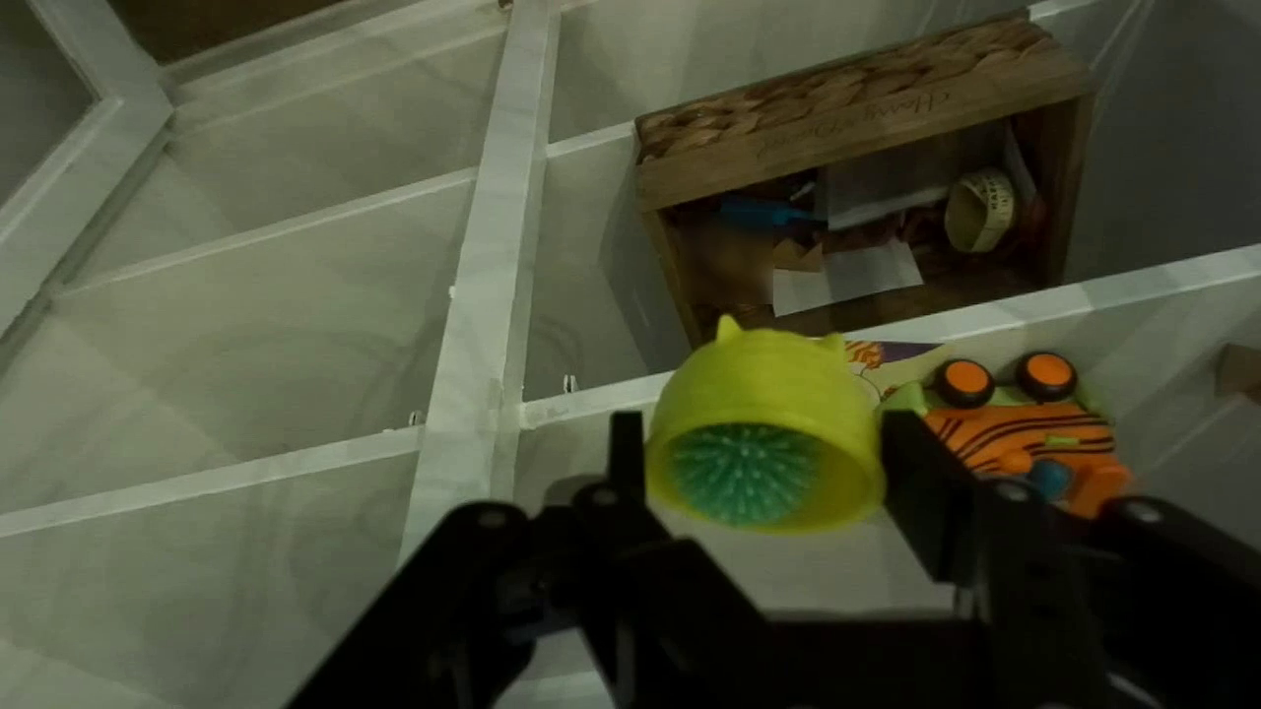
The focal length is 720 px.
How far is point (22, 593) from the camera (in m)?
0.56
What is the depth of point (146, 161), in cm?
88.8
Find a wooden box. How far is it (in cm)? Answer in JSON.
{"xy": [987, 72], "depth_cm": 48.2}
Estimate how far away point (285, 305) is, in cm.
73.8
